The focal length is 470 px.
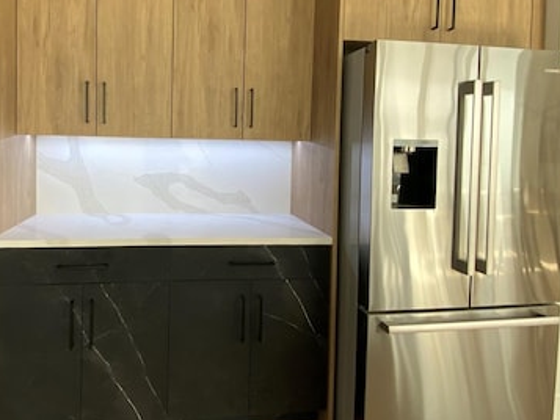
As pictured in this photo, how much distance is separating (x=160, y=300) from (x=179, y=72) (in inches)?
42.5

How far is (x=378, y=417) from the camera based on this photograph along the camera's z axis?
6.82 ft

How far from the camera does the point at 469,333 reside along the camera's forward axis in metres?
2.13

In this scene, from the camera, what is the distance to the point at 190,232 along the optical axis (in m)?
2.15

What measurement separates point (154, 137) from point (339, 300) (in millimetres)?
1163

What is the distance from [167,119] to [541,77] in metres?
1.65

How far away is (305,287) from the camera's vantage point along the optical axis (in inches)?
87.9

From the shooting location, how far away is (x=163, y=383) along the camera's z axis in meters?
2.13

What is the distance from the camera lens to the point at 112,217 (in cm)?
250

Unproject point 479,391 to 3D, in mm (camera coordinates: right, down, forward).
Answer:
(811, 735, 2190)

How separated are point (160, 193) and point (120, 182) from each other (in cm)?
24

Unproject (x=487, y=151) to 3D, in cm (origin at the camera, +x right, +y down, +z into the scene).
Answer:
(81, -25, 197)

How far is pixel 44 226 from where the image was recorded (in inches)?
84.7

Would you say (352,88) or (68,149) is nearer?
(352,88)

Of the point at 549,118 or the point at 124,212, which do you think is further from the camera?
the point at 124,212

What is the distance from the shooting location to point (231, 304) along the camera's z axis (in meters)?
2.15

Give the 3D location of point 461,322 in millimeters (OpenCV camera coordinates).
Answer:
(729, 442, 2106)

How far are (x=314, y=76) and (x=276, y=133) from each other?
1.15ft

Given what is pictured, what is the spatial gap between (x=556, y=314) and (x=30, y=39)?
8.76 feet

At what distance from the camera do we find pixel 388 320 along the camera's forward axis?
2.02 metres
